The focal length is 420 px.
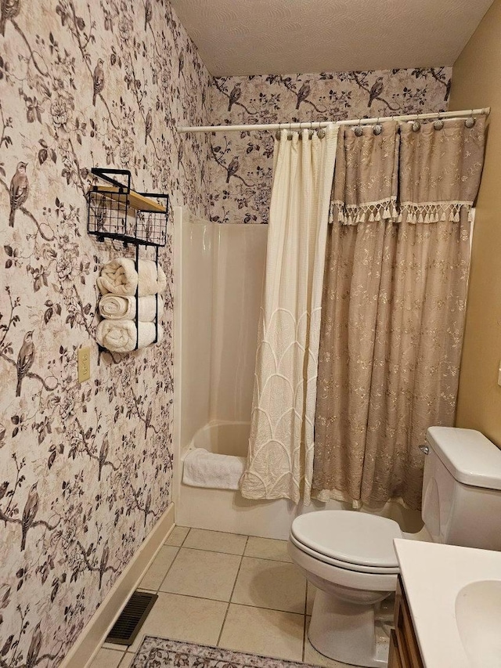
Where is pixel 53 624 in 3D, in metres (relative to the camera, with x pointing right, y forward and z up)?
(-0.61, 1.31, -0.91)

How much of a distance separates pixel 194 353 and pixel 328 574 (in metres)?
1.42

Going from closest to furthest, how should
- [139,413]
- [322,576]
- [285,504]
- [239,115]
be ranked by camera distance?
[322,576] < [139,413] < [285,504] < [239,115]

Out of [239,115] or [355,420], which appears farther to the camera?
[239,115]

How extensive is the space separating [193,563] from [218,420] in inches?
39.8

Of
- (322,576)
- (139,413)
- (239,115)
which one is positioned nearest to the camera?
(322,576)

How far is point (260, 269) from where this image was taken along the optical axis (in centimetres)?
276

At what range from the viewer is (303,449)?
86.3 inches

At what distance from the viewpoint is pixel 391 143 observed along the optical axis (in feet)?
6.34

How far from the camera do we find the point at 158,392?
2.07m

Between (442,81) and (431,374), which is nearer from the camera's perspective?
(431,374)

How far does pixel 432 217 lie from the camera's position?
6.40ft

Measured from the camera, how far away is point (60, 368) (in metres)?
1.27

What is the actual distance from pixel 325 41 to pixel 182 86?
80 cm

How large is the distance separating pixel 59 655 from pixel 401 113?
3.04m

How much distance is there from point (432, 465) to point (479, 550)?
628 millimetres

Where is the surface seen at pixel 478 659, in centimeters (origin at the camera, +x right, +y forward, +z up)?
(46, 85, -66)

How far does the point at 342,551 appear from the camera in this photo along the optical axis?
151 centimetres

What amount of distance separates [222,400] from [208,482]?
71cm

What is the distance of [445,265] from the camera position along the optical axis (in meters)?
1.97

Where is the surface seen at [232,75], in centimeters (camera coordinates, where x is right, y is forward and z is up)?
(-12, 266, 164)

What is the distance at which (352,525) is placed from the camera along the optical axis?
168 centimetres

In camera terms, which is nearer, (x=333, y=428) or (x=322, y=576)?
(x=322, y=576)
